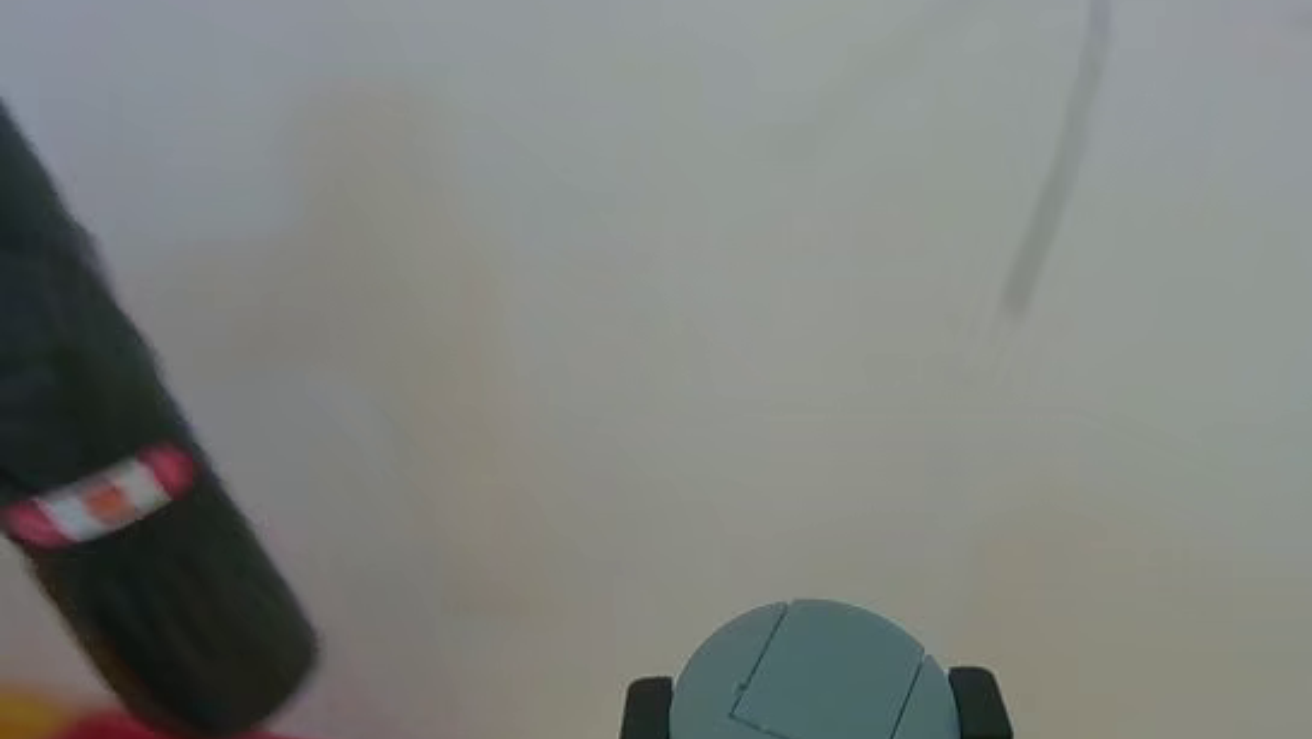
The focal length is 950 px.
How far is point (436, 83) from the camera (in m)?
0.305
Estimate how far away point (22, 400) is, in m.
0.194
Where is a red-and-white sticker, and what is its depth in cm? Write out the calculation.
Pixel: (114, 499)
Edge pixels: (91, 478), (114, 531)
Apparent size = √((114 - 91)² + (531 - 478)²) = 58 px
Real size ≈ 1.2 cm
Depth = focal length · real size / apparent size = 950 · 1.2 / 58 = 19.7 cm
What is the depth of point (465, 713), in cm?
41.1
